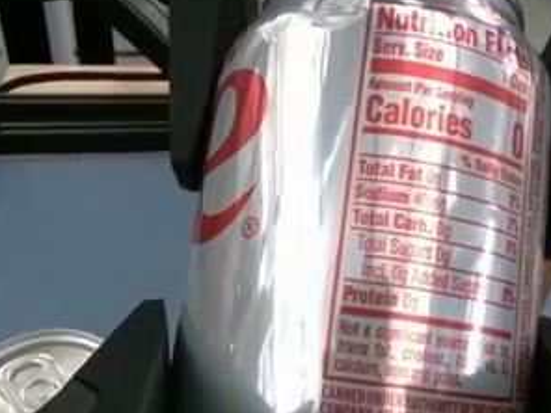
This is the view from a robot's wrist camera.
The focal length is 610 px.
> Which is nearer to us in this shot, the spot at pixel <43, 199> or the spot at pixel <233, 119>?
the spot at pixel <233, 119>
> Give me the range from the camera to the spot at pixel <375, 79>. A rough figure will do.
approximately 89mm
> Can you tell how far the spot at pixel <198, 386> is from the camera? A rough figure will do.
approximately 86mm
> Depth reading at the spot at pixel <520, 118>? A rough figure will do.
approximately 94mm
